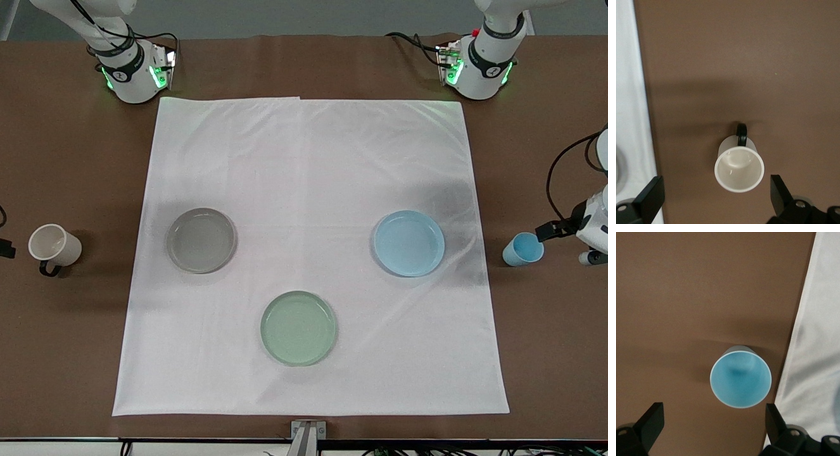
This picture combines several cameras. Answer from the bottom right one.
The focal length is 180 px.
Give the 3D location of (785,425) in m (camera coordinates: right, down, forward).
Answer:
(0.037, 0.053, 0.118)

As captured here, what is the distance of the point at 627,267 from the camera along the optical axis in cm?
28.2

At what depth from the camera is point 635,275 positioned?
0.284m

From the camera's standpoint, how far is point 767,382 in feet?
0.795

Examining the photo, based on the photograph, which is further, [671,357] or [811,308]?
[671,357]

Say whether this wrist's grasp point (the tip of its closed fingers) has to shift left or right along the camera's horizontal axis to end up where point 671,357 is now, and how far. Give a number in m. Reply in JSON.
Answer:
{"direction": "left", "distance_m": 0.084}

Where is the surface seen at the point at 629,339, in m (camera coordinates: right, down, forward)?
(-0.169, -0.008, 0.305)

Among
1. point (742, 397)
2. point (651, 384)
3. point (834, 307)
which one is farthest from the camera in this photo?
point (651, 384)

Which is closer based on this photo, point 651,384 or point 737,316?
point 737,316

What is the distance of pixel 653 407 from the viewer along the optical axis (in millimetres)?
138

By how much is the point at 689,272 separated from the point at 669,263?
0.032 metres

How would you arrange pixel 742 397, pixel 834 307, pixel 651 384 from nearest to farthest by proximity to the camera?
pixel 742 397 < pixel 834 307 < pixel 651 384

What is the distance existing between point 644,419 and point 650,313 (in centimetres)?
21.4

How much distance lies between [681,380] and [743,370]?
0.363ft

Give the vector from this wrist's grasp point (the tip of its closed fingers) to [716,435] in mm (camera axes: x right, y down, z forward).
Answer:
(-9, 109, 175)

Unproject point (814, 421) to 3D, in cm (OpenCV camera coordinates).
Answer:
(15.8, 14.0, 32.6)

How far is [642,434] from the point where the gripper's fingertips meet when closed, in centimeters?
6.6

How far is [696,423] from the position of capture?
1.096ft

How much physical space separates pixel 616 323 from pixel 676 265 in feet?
0.461

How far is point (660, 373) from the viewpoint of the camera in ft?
1.037

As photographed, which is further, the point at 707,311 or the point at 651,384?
the point at 651,384

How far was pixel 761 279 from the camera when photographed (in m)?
0.281

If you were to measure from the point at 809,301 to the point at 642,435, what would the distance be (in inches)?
11.08

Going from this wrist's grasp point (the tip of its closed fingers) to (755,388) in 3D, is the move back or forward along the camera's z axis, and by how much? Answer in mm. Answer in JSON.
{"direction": "forward", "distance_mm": 99}

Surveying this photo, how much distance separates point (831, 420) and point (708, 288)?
0.318 m

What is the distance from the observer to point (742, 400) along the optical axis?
25.0 cm

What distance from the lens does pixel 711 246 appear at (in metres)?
0.274
